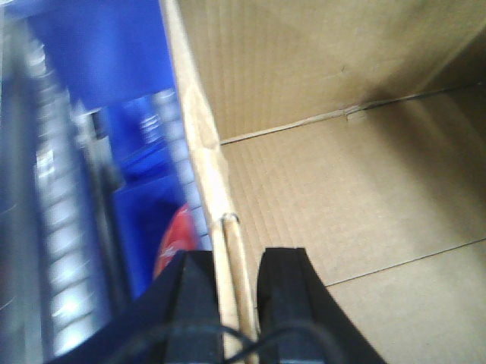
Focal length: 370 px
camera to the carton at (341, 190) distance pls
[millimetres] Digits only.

327

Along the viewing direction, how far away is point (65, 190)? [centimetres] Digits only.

43.1

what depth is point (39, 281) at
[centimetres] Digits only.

34.9

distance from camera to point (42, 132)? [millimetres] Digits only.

475

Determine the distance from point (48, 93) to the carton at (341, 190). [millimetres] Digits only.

398

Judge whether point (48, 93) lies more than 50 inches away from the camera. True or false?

false

